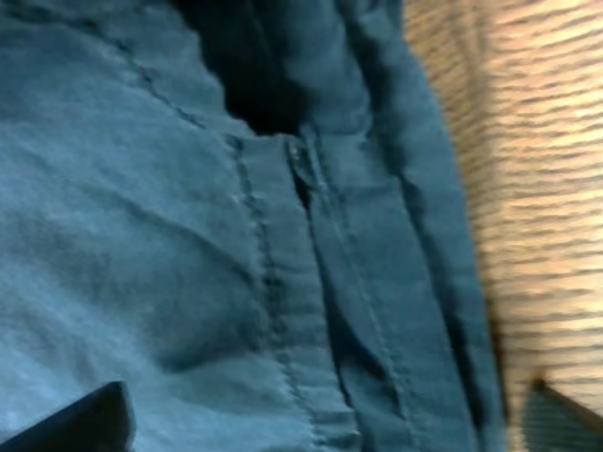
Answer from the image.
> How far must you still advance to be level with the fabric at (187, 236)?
Roughly 25 mm.
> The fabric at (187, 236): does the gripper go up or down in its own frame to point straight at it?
Up.
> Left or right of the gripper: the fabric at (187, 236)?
left
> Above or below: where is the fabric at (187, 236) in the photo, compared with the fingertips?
Above.
